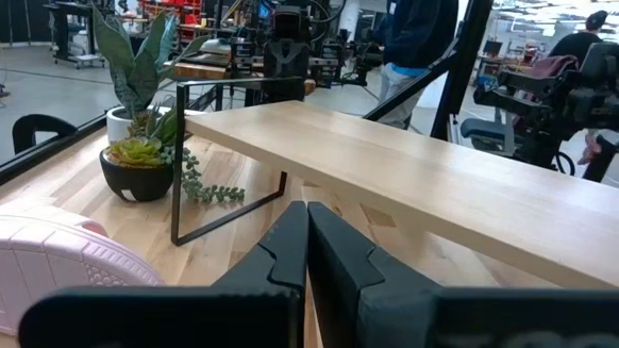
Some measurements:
(1) In the eye-in-hand camera, how far vertically is the sole-up pink slide from the gripper's approach line in inches? Roughly is fine.
Solution: Down by 3 inches
(2) So is the sole-up pink slide left of the fingers, or right of them?
Solution: Left
(3) How far am I from the small plant at x=145, y=151, measured at the fingertips in inches? Roughly is fine.
Solution: 15 inches
